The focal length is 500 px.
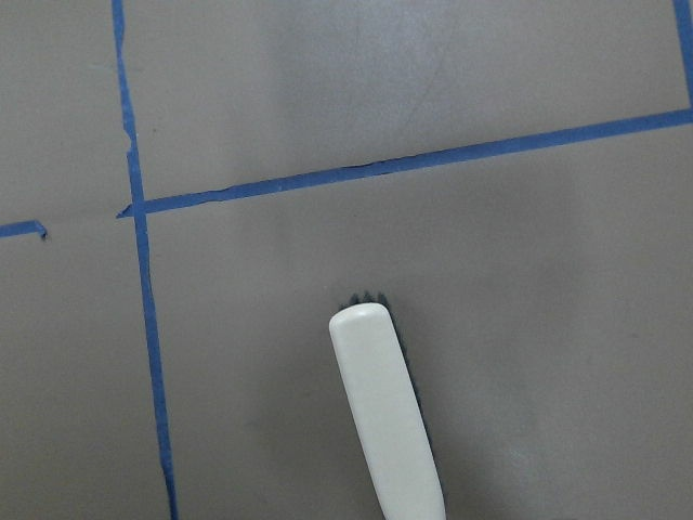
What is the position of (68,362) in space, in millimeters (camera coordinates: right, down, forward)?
(-218, 81, 391)

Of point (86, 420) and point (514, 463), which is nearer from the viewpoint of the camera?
point (514, 463)

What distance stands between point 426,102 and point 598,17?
127 mm

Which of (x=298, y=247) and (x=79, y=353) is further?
(x=79, y=353)

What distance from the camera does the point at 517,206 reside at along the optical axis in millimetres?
344

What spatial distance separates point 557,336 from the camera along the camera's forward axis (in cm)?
33.9

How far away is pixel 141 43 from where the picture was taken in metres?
0.388

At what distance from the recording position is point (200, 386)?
0.375 m

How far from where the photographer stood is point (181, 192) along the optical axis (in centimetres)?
38.0

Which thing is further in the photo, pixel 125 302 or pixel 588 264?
pixel 125 302

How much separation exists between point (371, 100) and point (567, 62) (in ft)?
0.444

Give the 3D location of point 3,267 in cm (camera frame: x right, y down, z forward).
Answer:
(-27.7, 0.7, 40.1)

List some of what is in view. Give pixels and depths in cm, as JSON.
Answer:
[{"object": "brush", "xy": [384, 424], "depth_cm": 29.8}]

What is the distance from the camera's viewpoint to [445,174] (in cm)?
35.1

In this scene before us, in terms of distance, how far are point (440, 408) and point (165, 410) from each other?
20.5 cm

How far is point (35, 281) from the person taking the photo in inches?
15.62

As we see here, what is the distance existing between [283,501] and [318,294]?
153 millimetres

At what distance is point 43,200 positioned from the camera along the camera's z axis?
397 millimetres
